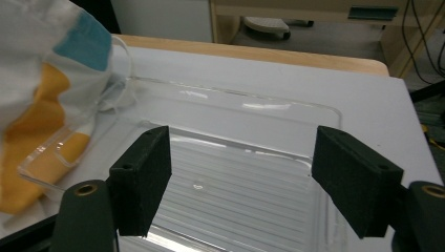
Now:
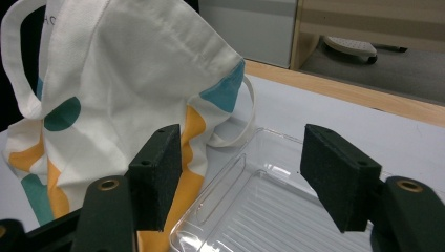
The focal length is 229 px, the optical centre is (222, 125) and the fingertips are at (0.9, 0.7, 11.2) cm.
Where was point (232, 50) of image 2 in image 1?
[68, 2]
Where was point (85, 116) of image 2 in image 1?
out of view
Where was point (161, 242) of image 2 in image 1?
[28, 187]
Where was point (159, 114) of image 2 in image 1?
[9, 71]
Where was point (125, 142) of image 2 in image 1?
out of view
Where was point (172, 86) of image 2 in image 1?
[12, 40]
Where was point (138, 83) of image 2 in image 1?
out of view
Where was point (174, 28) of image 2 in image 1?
out of view
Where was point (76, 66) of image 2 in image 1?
out of view
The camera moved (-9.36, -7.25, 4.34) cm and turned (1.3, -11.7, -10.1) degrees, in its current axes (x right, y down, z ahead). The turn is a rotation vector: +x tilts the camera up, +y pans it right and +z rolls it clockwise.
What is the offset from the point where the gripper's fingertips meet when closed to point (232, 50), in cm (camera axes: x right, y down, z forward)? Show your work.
In image 1: (68, 2)
Lens distortion: small
Corrected for the turn = (68, 2) rotated by (-1.3, 11.7, 10.1) degrees = (150, 1)
Disparity in x = 150 - 232 = -82 px
Pixels from centre = 150 - 222 = -72 px
Depth = (focal length * move right - pixels from centre * move ahead) / disparity = (229 * (-9.36) - (-72) * 4.34) / (-82) = (-2143.44 - (-312.48)) / (-82) = -1830.96 / (-82) = 22.3 cm
Right of the camera = (x - centre x) * depth / focal length = (232 - 222) * 22.3 / 229 = 1.0 cm
Down from the camera = (y - centre y) * depth / focal length = (50 - 125) * 22.3 / 229 = -7.3 cm
Offset = (right, down, depth) - fingertips = (1.0, -7.3, 22.3) - (0.9, 0.7, 11.2) = (0.1, -8.0, 11.1) cm
Between the fingers? no
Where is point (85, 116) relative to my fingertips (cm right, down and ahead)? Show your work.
In image 1: out of view, so can't triangulate
Depth by eye ~ 21.4 cm
Right of the camera = (x - centre x) * depth / focal length = (85 - 222) * 21.4 / 229 = -12.8 cm
Down from the camera = (y - centre y) * depth / focal length = (116 - 125) * 21.4 / 229 = -0.8 cm
Offset = (right, down, depth) - fingertips = (-12.8, -0.8, 21.4) - (0.9, 0.7, 11.2) = (-13.7, -1.5, 10.2) cm
Between the fingers? no
